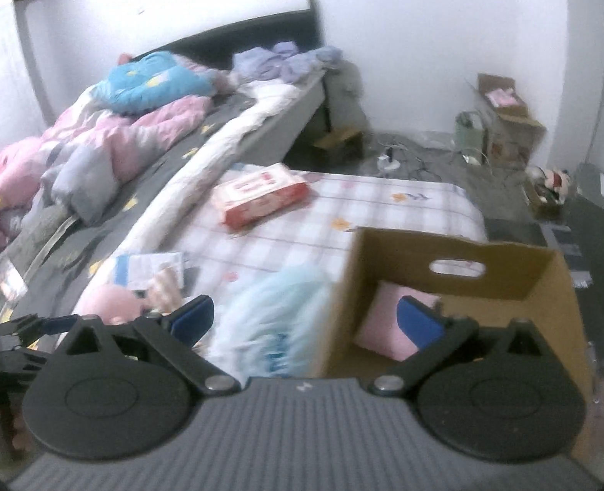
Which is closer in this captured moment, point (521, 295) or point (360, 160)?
point (521, 295)

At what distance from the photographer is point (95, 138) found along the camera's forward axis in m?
0.643

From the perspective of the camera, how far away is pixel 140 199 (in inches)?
25.90

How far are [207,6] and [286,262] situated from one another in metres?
2.157

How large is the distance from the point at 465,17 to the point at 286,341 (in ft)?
6.125

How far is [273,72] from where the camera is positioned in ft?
4.428

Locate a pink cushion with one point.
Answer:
[385,324]

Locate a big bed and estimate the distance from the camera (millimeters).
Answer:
(154, 181), 713 millimeters

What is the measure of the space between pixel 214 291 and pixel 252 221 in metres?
0.168

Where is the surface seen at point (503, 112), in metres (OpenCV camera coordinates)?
(1.050, -0.683, 1.120)

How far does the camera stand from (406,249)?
1.135ft

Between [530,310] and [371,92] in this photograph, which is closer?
[530,310]

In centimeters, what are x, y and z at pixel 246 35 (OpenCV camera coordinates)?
(-38.4, -140.3, 154.4)

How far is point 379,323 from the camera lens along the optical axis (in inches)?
14.18

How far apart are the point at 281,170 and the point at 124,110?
947mm

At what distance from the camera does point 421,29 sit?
1230mm

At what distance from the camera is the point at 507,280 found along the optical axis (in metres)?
0.320

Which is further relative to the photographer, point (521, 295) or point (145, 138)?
point (145, 138)

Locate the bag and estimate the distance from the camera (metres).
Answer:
(269, 316), 0.283 metres

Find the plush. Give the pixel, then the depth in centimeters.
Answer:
(108,303), 35.1 centimeters

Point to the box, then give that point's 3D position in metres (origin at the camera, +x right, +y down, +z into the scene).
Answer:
(504, 274), at (0.269, 0.041, 0.315)

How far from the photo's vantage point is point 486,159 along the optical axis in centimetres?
133.7
